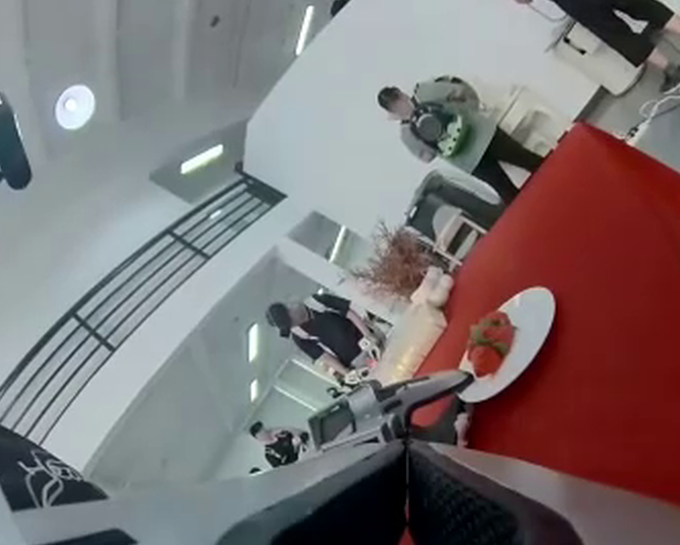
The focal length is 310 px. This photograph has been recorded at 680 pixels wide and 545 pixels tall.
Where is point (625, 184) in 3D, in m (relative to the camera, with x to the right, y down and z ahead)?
(0.279, -0.096, 0.223)

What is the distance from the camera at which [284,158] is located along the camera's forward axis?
4.17 m

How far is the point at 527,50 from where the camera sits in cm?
209.6

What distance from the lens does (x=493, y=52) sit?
2270 mm

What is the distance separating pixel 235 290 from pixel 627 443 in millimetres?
3667

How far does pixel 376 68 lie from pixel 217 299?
2.89 metres

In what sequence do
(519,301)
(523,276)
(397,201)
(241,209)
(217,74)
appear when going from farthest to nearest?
(217,74)
(241,209)
(397,201)
(523,276)
(519,301)

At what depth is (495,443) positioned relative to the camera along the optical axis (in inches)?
8.74

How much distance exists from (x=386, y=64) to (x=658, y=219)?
3.40 meters

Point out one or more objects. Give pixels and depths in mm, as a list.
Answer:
- plate (525, 331): 262 mm

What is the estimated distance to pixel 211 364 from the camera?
4.08m

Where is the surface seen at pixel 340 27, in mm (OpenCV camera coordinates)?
(-110, -2555, 2844)

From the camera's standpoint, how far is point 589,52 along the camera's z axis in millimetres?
1489

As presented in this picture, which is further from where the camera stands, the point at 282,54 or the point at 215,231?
the point at 282,54

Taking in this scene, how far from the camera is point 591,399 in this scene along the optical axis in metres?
0.15

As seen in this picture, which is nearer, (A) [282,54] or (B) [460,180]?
(B) [460,180]

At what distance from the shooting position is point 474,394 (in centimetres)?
27.7

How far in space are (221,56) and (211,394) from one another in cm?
618.4
